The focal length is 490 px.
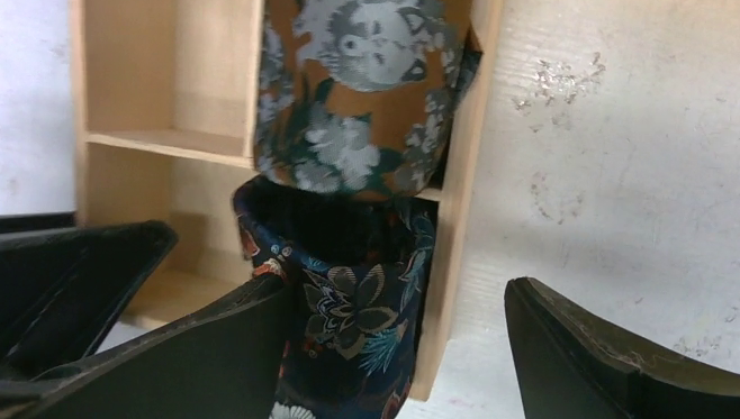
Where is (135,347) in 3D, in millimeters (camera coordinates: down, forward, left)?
(24, 88, 41)

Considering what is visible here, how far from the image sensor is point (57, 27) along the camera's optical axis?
0.263 metres

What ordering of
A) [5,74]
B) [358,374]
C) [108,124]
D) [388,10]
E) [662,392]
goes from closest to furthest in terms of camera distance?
[662,392] < [388,10] < [358,374] < [108,124] < [5,74]

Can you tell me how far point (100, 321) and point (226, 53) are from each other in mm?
129

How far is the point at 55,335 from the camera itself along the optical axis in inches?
7.51

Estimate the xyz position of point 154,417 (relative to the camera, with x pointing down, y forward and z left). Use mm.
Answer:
(30, 71, 31)

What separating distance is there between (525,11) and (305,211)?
12.3 cm

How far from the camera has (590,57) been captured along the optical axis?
19.2 centimetres

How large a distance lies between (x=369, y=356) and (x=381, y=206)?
46 millimetres

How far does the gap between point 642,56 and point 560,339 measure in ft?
0.474

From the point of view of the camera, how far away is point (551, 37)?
0.640ft

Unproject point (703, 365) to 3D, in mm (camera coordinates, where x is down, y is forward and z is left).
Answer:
(26, 75, -55)

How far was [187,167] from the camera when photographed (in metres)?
0.254

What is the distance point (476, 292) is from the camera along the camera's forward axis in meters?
0.223

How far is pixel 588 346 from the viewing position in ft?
0.275

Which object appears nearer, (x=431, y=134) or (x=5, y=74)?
(x=431, y=134)

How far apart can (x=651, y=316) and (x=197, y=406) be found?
19.2cm

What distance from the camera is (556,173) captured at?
20.4cm

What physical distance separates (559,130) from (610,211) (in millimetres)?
41

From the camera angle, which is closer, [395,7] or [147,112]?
[395,7]

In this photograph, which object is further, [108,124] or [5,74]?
[5,74]

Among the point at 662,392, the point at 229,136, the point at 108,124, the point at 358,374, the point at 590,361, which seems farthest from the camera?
the point at 229,136

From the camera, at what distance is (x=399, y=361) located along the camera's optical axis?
0.150 metres
